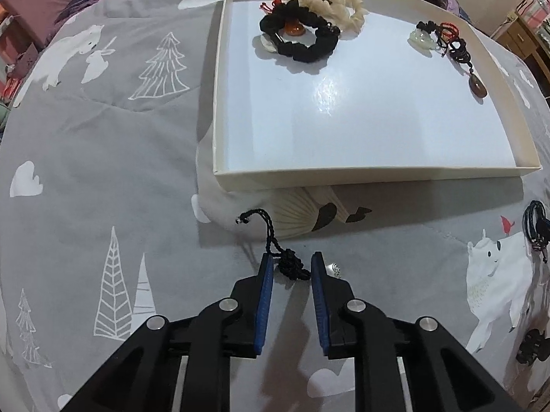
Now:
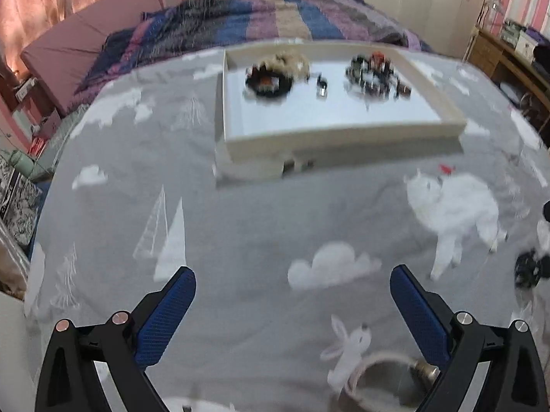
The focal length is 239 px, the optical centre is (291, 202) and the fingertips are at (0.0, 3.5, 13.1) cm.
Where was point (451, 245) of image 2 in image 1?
[484, 329]
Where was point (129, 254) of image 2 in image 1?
[88, 328]
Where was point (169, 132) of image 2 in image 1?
[125, 110]
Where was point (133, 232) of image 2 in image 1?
[87, 293]
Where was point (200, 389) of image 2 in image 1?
out of view
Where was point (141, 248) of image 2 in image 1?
[101, 325]
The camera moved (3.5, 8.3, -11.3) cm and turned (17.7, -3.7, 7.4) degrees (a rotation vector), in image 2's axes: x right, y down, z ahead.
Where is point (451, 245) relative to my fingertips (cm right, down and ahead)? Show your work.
Match in image 1: (484, 329)
Lens distortion: too large to triangulate
Estimated depth ≈ 20.3 cm
Right of the camera ≈ 16.5 cm
Down from the camera ≈ 4.5 cm
From the fingertips = (right, down, depth) − fingertips = (16.5, 4.5, 20.3) − (0.0, 3.5, 13.1) = (16.5, 1.0, 7.2) cm
Is that point where the fingertips would close? no
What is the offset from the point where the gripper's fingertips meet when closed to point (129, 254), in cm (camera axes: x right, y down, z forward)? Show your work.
Match in image 1: (88, 328)
Lens distortion: too large to triangulate
Estimated depth ≈ 19.1 cm
Right of the camera ≈ -15.9 cm
Down from the camera ≈ 5.1 cm
From the fingertips = (right, down, depth) − fingertips = (-15.9, 5.1, 19.1) − (0.0, 3.5, 13.1) = (-15.9, 1.6, 6.0) cm
Is that point where the fingertips would close? no
